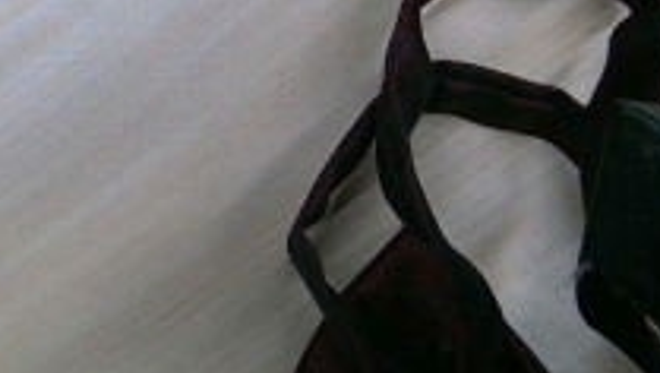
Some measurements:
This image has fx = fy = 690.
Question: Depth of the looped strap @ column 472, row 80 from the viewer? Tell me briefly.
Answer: 13.3 cm from the camera.

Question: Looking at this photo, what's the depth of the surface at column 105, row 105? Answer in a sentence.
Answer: I'd estimate 13.7 cm.

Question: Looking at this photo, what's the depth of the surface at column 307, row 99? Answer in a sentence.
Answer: Its depth is about 14.0 cm.

